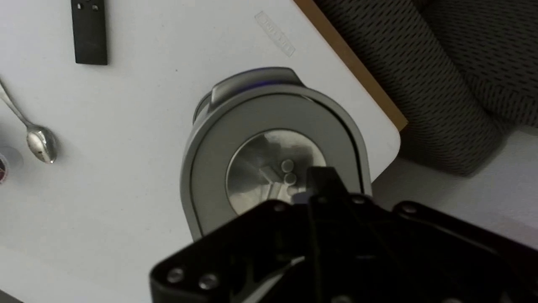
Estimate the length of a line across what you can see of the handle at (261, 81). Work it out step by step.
Actual span ≈ 5.0 cm
Edge pixels: (211, 95), (294, 73)
Span in pixels = sqrt((294 - 211)^2 + (95 - 73)^2) = 86 px
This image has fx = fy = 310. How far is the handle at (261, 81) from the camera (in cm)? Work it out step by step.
Depth = focal length * actual span / span in pixels = 310 * 5.0 / 86 = 18.0 cm
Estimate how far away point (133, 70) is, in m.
0.438
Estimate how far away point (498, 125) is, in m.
0.672
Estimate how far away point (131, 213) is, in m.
0.491
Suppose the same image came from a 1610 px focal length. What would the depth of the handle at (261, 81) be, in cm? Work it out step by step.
Depth = focal length * actual span / span in pixels = 1610 * 5.0 / 86 = 93.6 cm
